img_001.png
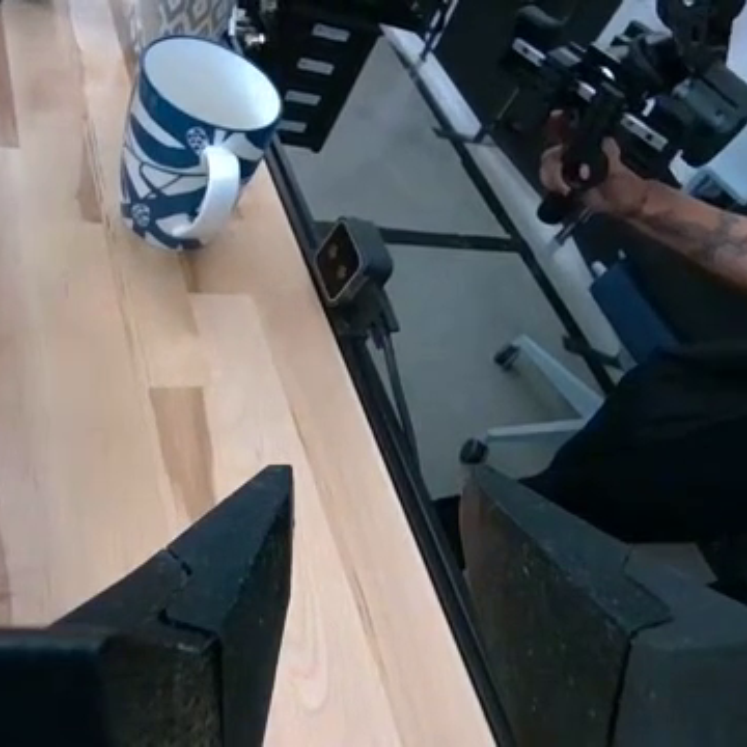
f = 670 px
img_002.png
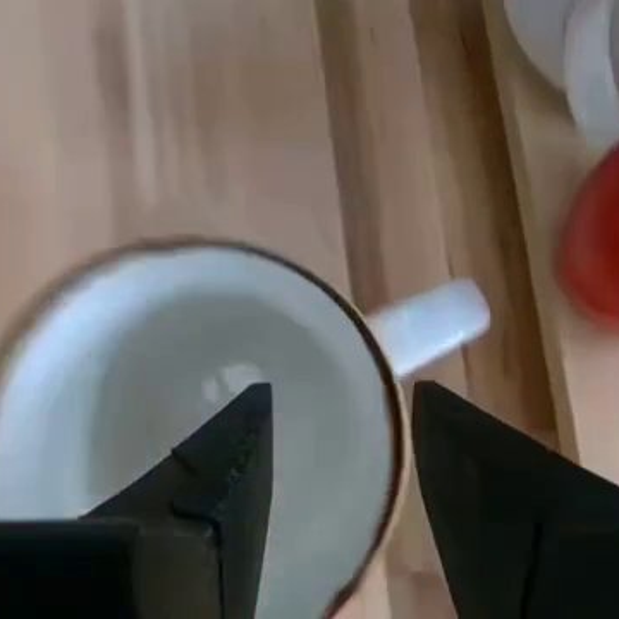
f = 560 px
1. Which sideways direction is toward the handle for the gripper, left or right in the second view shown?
right
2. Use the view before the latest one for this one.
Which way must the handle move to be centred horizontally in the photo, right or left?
right
